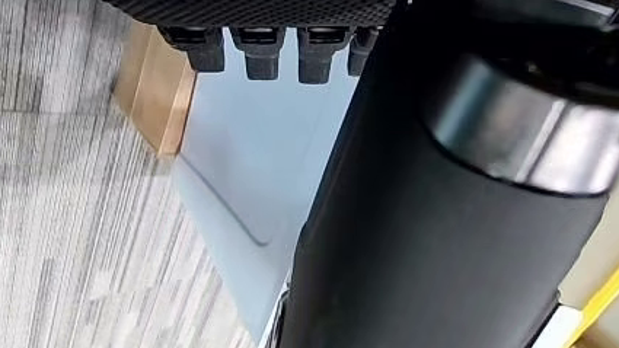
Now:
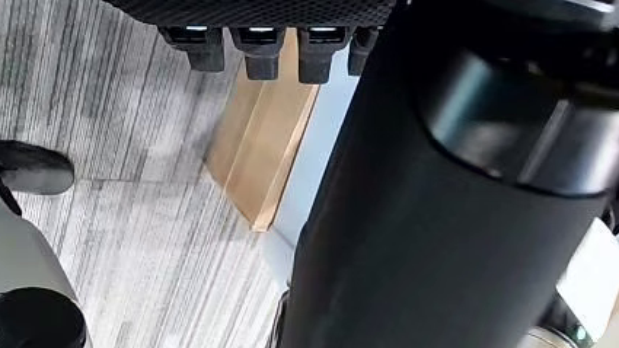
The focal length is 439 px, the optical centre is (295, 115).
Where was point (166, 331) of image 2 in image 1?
[95, 267]
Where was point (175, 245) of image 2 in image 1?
[92, 180]
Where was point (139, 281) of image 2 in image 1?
[55, 218]
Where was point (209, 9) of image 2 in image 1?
on the gripper
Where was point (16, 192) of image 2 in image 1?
out of view
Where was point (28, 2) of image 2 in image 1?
out of view
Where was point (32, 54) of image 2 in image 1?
out of view
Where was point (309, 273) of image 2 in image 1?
on the gripper
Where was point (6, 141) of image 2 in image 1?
out of view
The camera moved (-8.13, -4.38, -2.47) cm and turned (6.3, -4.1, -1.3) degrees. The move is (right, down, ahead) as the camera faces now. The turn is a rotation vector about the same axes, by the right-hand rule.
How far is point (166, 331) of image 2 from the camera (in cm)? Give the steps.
Same point in image 1: (95, 267)
Lens distortion: small
Corrected for the turn = (95, 267) rotated by (-6.3, 4.1, 1.3) degrees = (120, 313)
Shift in x = 120 − 166 = -46 px
Pixels from centre = 120 − 295 = -175 px
Depth = (focal length × move right − pixels from centre × move ahead) ÷ shift = (439 × (-8.13) − (-175) × (-2.47)) ÷ (-46) = (-3569.07 − 432.25) ÷ (-46) = -4001.32 ÷ (-46) = 87.0 cm
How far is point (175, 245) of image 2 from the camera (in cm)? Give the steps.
Same point in image 1: (92, 180)
Lens distortion: small
Corrected for the turn = (92, 180) rotated by (-6.3, 4.1, 1.3) degrees = (123, 223)
Shift in x = 123 − 175 = -52 px
Pixels from centre = 123 − 295 = -172 px
Depth = (focal length × move right − pixels from centre × move ahead) ÷ shift = (439 × (-8.13) − (-172) × (-2.47)) ÷ (-52) = (-3569.07 − 424.84) ÷ (-52) = -3993.91 ÷ (-52) = 76.8 cm
